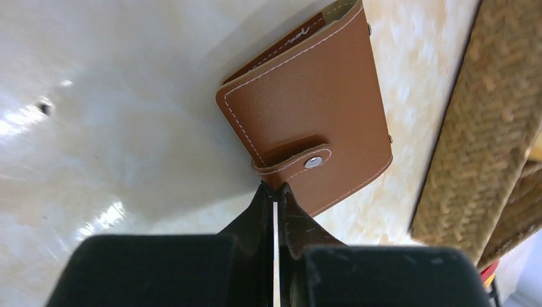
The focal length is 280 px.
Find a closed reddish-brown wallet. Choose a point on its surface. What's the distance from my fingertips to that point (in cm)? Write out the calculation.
Where the fingertips would meet: at (275, 189), depth ≈ 14.9 cm
Closed reddish-brown wallet: at (313, 102), depth ≈ 12.0 cm
Forward = object depth - fingertip depth = 12.0 - 14.9 = -2.9 cm
Right of the fingertips ≈ 1.7 cm
Down from the fingertips ≈ -4.1 cm
Straight-line distance = sqrt(forward^2 + right^2 + down^2) = sqrt((-2.9)^2 + 1.7^2 + (-4.1)^2) = 5.3 cm
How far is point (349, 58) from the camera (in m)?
0.116
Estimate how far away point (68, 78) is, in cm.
9.3
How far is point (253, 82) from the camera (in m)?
0.106
